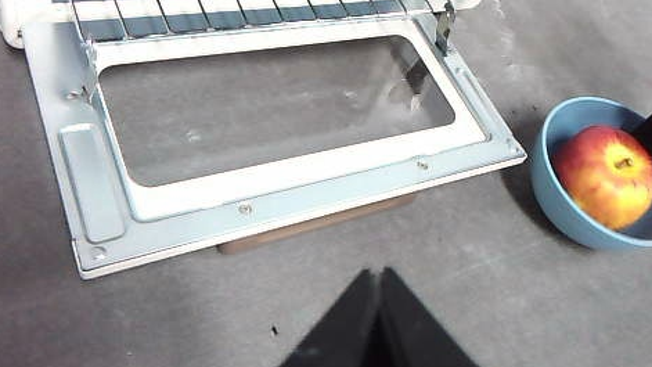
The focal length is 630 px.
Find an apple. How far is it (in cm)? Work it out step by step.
Pixel: (607, 171)
Edges: (572, 138), (645, 211)
Span in the image = sqrt((645 - 572)^2 + (211 - 138)^2) = 103 px
Real span: about 7.1 cm
Depth = focal length * real span / span in the image = 630 * 7.1 / 103 = 43.4 cm
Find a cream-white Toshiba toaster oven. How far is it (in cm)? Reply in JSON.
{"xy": [231, 14], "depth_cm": 43.2}
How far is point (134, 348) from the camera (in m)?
0.32
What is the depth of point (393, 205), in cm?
43.5
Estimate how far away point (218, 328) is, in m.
0.34
